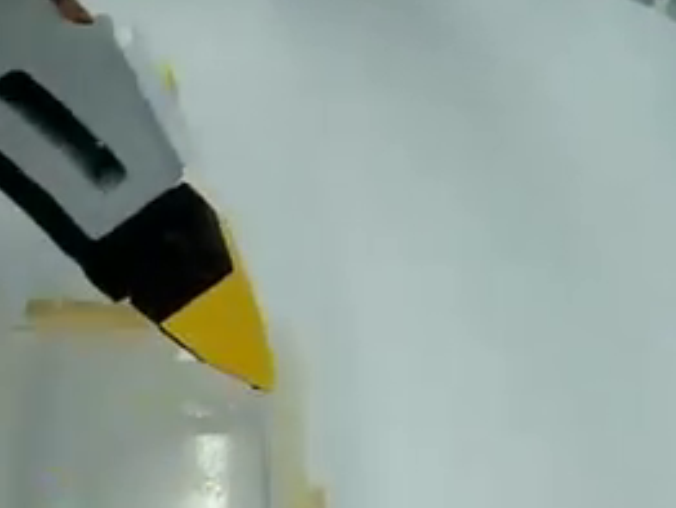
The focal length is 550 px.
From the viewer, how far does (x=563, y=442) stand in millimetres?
239

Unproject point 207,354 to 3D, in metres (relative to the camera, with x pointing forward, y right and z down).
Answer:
(0.109, -0.027, 0.021)

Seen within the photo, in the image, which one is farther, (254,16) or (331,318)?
(254,16)

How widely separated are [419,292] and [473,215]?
0.066 m

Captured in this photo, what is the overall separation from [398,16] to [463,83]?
87 mm

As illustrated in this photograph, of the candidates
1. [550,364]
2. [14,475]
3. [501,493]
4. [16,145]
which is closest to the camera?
[16,145]

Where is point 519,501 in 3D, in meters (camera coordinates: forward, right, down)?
(0.219, 0.088, 0.102)

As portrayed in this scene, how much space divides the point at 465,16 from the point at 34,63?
0.443m

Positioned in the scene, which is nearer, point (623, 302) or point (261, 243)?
point (261, 243)

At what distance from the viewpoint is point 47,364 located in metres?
0.212

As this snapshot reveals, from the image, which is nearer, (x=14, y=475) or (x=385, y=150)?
(x=14, y=475)

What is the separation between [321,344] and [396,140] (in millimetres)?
144

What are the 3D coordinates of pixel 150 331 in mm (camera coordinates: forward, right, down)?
(230, -83, 34)

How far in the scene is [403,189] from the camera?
0.303 m

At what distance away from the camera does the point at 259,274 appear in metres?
0.255

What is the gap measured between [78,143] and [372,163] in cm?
24.3

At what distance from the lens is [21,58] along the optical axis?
0.208 ft

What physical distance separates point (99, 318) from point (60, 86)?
0.184 meters

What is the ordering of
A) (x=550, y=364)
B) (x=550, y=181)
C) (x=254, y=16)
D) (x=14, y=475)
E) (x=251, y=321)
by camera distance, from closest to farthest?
(x=251, y=321) → (x=14, y=475) → (x=550, y=364) → (x=550, y=181) → (x=254, y=16)

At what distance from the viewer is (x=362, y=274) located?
26.6 centimetres

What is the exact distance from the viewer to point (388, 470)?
0.706 feet

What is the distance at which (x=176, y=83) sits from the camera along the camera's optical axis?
32.7cm

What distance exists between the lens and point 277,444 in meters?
0.212
